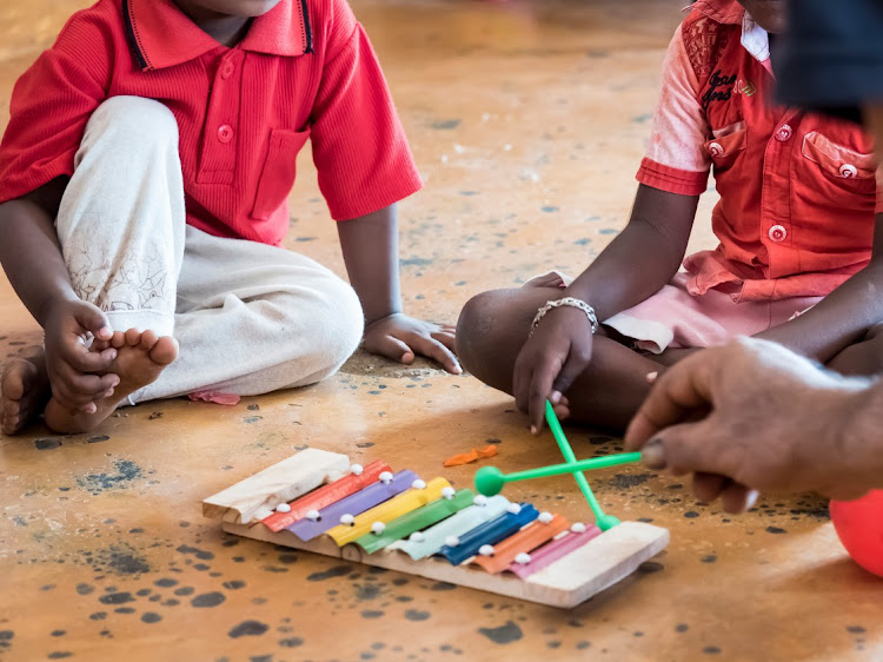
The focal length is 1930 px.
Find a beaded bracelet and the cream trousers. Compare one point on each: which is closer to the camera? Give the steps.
Beaded bracelet: pixel (565, 303), depth: about 157.8 cm
Cream trousers: pixel (193, 269), depth: about 179.5 cm
Comparison: 157.8 < 179.5
Closer to the camera: beaded bracelet
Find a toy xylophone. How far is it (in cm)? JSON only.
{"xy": [432, 530], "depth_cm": 141.5}
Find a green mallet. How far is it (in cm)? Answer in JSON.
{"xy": [571, 465], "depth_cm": 138.0}
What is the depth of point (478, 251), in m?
2.14
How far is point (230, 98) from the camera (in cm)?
176.4
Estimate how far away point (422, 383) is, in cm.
176.0
